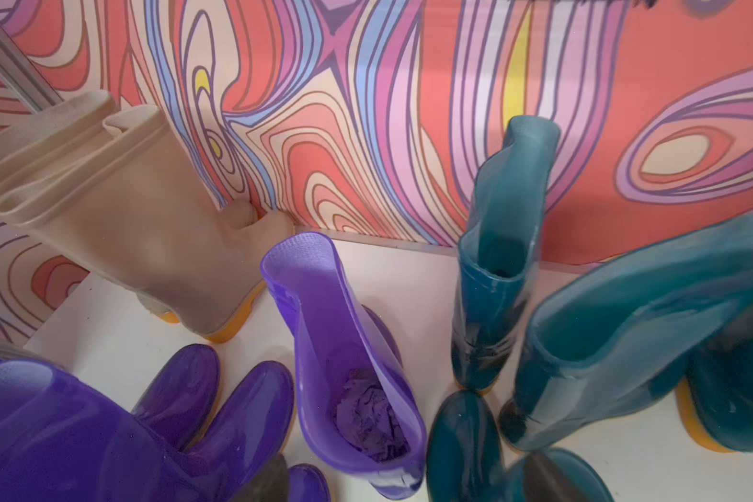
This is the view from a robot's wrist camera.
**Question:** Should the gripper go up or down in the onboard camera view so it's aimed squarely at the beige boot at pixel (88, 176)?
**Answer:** Up

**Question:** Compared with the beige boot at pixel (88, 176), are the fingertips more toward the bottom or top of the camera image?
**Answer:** Bottom

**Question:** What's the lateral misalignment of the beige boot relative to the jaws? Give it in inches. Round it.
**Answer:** 11 in left

